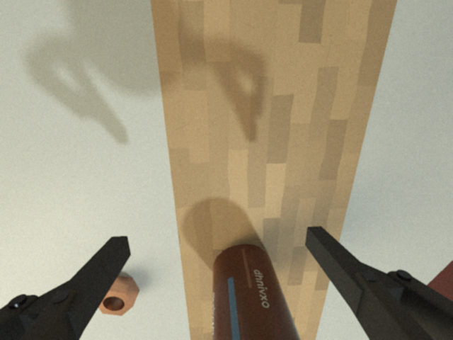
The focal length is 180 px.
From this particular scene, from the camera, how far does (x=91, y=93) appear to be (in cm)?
15.6

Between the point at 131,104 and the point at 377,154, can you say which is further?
the point at 377,154

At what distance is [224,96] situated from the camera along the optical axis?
0.536ft

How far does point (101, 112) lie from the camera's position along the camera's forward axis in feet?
0.531

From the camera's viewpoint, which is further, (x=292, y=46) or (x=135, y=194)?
(x=135, y=194)

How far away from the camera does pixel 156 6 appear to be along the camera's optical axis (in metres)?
0.139

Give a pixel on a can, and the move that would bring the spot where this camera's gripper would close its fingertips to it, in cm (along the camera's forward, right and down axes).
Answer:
[248,297], offset (4.3, 2.3, 6.5)

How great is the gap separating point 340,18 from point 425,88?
0.367 ft

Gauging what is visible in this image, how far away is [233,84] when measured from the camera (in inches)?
6.33

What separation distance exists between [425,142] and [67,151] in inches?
14.37

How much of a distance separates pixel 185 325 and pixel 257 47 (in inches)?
14.13

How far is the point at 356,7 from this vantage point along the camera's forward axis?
14.8cm

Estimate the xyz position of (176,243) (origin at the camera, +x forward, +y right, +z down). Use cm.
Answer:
(21.4, -5.9, 8.7)

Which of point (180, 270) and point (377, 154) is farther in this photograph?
point (180, 270)

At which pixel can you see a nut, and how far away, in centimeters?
[122,291], 20.8 centimeters

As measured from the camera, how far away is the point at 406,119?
183 mm

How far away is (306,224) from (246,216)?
7.5 cm

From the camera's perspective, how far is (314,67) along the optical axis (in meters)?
0.161

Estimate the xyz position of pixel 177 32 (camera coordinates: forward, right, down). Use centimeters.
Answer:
(14.6, -3.9, -11.1)
